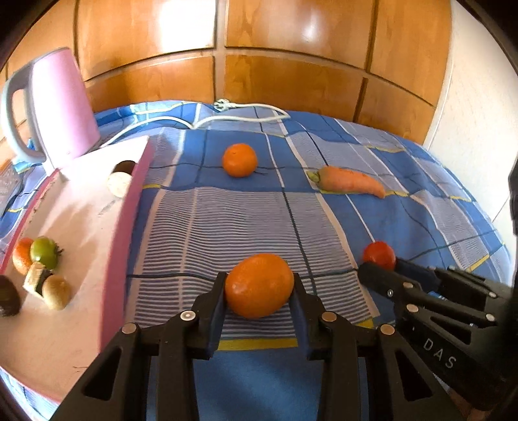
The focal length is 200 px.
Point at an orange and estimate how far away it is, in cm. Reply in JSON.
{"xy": [259, 285], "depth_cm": 9.4}
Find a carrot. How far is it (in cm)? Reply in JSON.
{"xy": [348, 182], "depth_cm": 20.7}
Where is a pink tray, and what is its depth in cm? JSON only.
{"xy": [123, 239], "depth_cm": 12.4}
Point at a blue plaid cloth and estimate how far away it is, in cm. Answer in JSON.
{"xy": [246, 220], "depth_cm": 17.6}
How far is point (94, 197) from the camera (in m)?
0.179
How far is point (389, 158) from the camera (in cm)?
32.2
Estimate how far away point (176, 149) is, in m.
0.253
